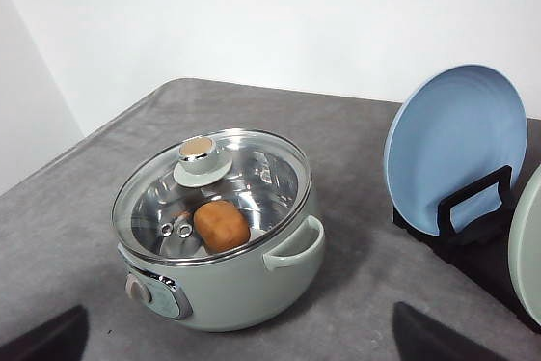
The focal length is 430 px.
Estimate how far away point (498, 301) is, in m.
0.47
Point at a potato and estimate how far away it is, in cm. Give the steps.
Location: (220, 224)
Edges: (201, 236), (240, 214)
Apparent size = √((240 - 201)² + (236 - 214)²) = 45 px
Physical size ≈ 5.5 cm
Distance from the camera = focal length · physical size / apparent size = 430 · 5.5 / 45 = 52.6 cm
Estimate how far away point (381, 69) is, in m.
0.80
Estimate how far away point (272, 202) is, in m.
0.56
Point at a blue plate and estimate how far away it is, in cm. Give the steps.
Location: (458, 129)
Edges: (388, 187), (520, 99)
Apparent size = √((520 - 388)² + (187 - 99)²) = 159 px
Physical size ≈ 19.5 cm
Distance from the camera = focal length · physical size / apparent size = 430 · 19.5 / 159 = 52.7 cm
